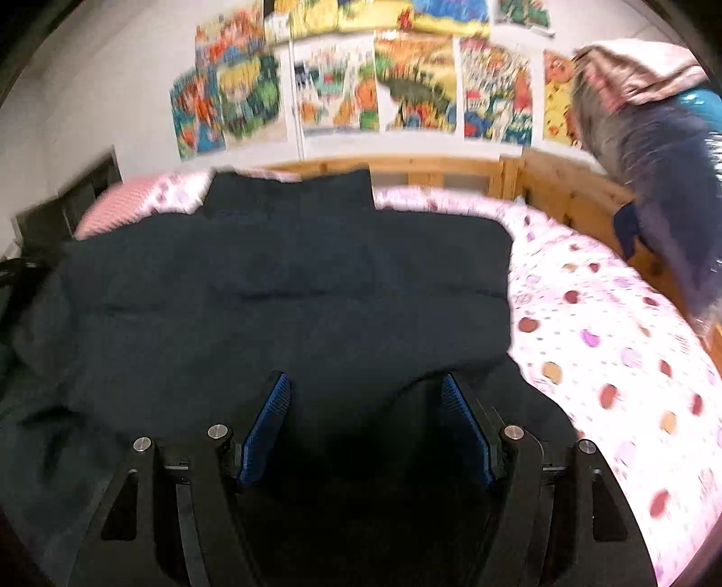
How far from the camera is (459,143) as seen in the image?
76.8 centimetres

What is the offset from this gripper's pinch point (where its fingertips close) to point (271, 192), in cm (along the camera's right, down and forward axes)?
(-13.0, -19.7, 23.4)

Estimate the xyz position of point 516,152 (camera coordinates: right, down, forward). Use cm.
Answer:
(52.4, -51.9, 74.8)

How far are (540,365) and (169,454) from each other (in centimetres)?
23.2

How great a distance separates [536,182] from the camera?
2.056 feet

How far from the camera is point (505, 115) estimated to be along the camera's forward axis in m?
0.68

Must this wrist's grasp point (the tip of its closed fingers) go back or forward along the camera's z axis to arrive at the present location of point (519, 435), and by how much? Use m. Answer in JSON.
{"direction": "back", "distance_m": 0.059}

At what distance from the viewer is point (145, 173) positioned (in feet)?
2.96

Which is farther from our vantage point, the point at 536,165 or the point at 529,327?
the point at 536,165

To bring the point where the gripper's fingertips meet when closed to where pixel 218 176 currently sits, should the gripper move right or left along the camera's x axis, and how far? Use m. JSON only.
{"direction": "left", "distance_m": 0.215}

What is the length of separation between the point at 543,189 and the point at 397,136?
1.568 feet

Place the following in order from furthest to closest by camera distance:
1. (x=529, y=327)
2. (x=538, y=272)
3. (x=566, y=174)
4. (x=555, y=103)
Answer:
(x=555, y=103)
(x=566, y=174)
(x=538, y=272)
(x=529, y=327)

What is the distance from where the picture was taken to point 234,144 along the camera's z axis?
83.1 cm

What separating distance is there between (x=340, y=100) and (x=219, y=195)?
646mm

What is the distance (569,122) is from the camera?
24.54 inches

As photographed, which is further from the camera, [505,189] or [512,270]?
[505,189]

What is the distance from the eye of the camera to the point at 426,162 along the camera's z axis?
0.78m

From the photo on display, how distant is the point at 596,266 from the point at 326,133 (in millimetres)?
853

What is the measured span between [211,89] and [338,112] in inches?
20.06

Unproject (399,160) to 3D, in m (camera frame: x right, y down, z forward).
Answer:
(0.117, -0.448, 0.790)

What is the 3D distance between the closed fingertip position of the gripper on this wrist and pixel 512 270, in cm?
23.8

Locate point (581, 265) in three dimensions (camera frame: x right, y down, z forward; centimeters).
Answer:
(26.0, -4.7, 25.6)

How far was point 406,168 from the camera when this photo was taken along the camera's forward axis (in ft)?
2.61

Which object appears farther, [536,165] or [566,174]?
[536,165]

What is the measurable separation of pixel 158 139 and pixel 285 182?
3.320ft

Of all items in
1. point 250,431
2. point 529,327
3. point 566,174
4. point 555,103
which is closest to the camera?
point 250,431

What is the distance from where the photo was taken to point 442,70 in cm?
61.7
